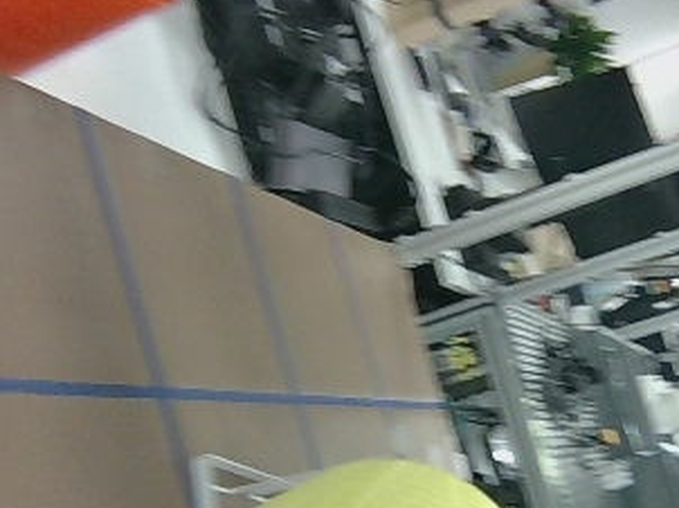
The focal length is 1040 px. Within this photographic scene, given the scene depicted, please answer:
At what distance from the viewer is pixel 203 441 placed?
948 mm

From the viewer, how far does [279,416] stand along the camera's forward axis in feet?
3.662

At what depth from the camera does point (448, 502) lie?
17.6 centimetres

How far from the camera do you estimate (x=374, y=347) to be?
4.859 feet

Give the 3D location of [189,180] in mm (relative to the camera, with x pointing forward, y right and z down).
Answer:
(1125, -153, -74)

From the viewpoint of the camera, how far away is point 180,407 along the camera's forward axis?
0.938 metres

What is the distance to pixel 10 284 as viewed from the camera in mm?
781

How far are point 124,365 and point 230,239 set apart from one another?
31.6 centimetres

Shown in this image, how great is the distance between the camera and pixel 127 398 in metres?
0.864

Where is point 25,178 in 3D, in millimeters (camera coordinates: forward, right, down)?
(850, -238, -56)

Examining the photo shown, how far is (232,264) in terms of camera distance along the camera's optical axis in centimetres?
114.7

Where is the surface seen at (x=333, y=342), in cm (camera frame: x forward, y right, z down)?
(134.1, -0.7, 11.4)

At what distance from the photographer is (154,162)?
3.489 feet
